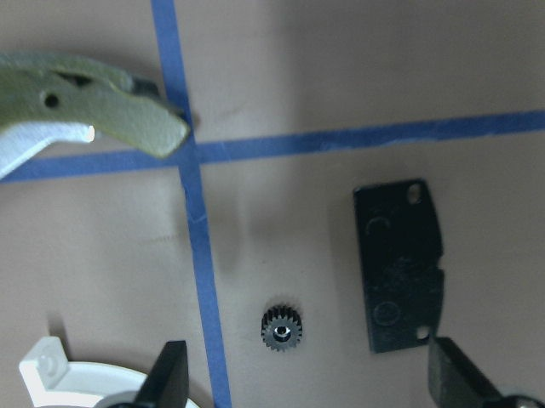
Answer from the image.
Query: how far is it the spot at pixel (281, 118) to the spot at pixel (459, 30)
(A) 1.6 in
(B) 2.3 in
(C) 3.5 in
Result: (C)
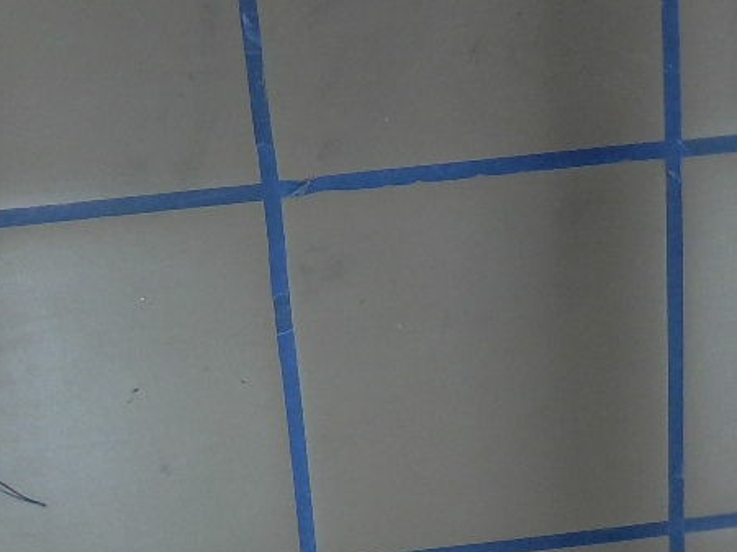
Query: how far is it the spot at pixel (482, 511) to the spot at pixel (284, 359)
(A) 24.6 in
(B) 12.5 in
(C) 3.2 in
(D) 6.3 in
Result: (D)
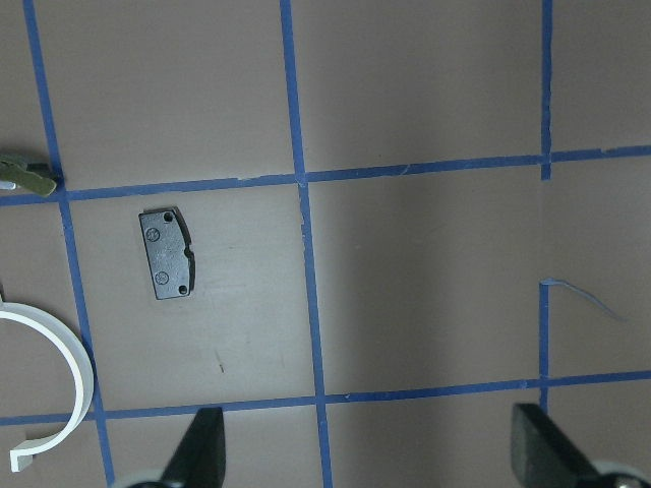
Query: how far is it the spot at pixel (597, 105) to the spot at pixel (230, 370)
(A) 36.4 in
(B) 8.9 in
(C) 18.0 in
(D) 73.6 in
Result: (C)
